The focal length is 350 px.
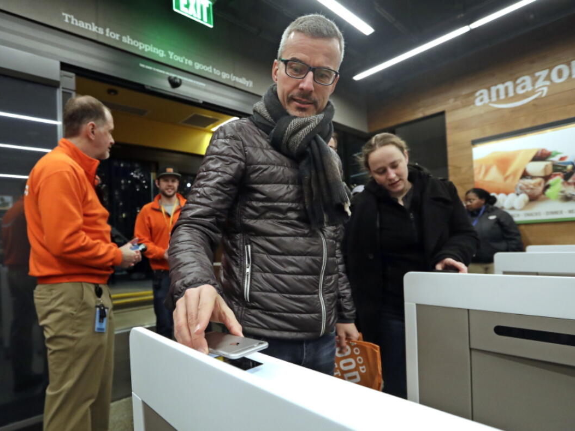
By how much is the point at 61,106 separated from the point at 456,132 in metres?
4.34

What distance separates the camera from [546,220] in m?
3.79

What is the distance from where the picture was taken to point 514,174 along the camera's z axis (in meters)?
4.03

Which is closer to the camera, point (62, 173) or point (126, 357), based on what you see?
point (62, 173)

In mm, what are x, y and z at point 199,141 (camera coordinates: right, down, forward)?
(-1496, -1252, 6007)

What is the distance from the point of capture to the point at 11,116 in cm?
219

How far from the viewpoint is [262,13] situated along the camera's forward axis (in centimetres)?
374

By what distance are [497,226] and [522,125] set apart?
122 centimetres

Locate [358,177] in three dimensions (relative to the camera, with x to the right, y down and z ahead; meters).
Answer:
(1.10, -0.59, 5.47)

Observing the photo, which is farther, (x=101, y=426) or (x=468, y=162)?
(x=468, y=162)

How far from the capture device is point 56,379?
1479 mm

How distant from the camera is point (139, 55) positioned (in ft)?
9.77

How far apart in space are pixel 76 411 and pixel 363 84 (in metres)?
5.09

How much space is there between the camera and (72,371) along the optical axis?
4.94 ft

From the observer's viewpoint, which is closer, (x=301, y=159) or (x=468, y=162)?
(x=301, y=159)

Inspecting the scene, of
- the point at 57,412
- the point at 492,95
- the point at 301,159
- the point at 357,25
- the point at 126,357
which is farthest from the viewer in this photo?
the point at 492,95

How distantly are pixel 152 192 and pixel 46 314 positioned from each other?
4344 millimetres

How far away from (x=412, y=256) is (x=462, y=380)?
2.27 ft

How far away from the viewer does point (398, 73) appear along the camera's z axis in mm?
5047

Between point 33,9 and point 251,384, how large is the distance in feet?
10.0

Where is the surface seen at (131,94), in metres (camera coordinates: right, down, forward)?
(-1.88, -1.47, 4.30)

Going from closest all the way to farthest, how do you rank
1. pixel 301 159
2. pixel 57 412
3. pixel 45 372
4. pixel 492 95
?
pixel 301 159, pixel 57 412, pixel 45 372, pixel 492 95

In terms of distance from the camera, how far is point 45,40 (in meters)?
2.44
